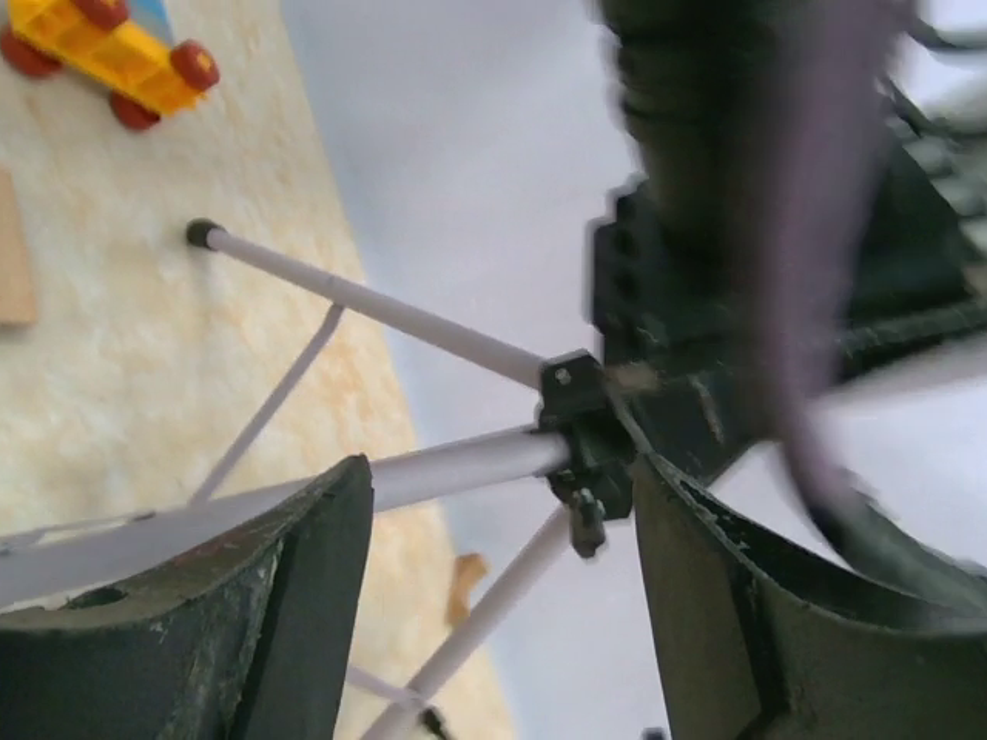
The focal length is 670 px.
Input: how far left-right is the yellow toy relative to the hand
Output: That's 21.5 cm to the left.
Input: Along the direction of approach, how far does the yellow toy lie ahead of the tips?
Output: 27.2 cm in the pointing direction.
